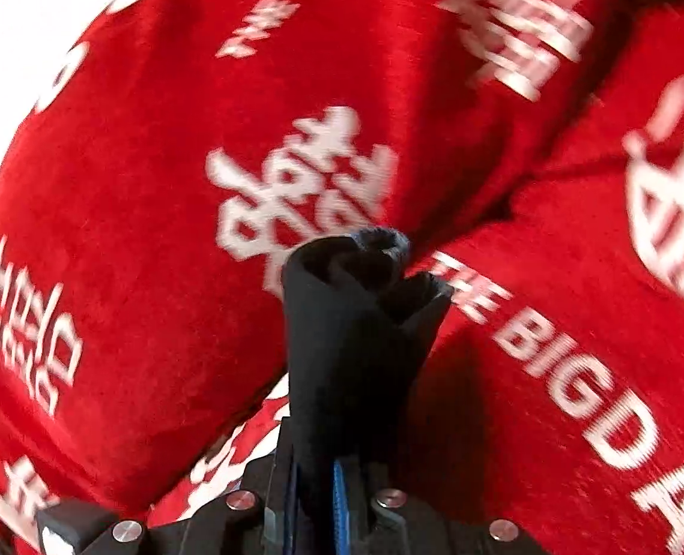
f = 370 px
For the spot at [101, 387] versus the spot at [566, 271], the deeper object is the spot at [101, 387].
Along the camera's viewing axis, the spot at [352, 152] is 34.4 cm out.
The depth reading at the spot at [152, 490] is 45.7 cm.
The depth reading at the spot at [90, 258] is 36.4 cm.
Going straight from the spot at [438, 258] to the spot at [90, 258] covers 38.6 cm.
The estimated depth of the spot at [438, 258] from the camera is 33.4 cm.
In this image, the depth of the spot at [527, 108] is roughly 30.0 cm.
